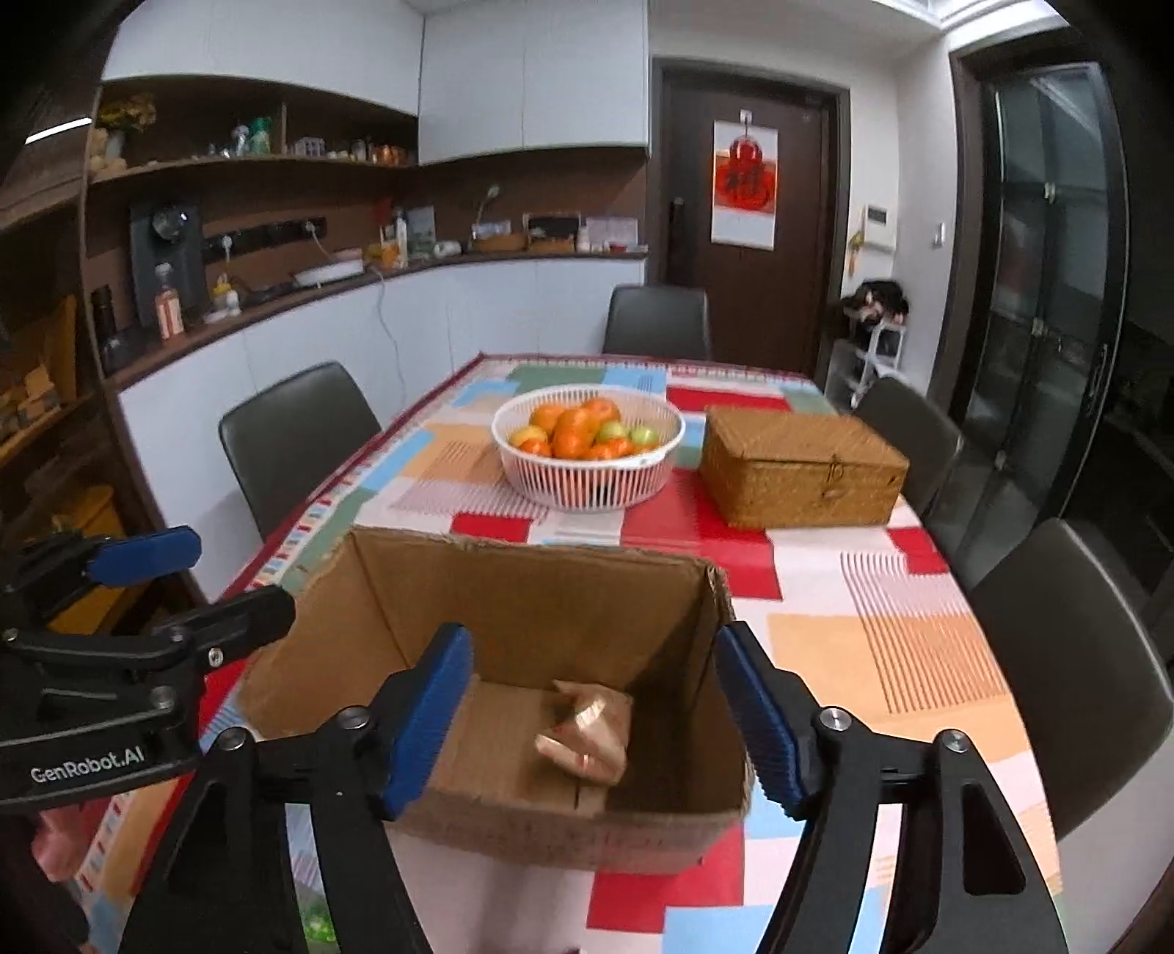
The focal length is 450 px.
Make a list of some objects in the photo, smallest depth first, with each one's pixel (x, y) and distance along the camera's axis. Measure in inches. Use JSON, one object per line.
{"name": "open cardboard box", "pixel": [644, 625], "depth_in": 10.8}
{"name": "brown wicker box", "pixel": [761, 468], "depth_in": 18.7}
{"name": "white plastic basket", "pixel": [577, 486], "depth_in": 20.6}
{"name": "orange fruit", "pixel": [567, 443], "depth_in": 21.3}
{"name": "black chair", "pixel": [931, 442], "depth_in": 23.4}
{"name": "green fruit", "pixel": [609, 431], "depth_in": 23.6}
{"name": "orange fruit", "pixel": [580, 420], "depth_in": 24.1}
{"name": "orange fruit", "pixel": [546, 417], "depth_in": 25.6}
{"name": "orange fruit", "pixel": [604, 410], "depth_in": 26.1}
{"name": "black chair", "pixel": [280, 444], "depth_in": 28.7}
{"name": "black chair", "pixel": [652, 321], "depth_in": 61.9}
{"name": "white intercom", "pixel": [879, 229], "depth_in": 62.4}

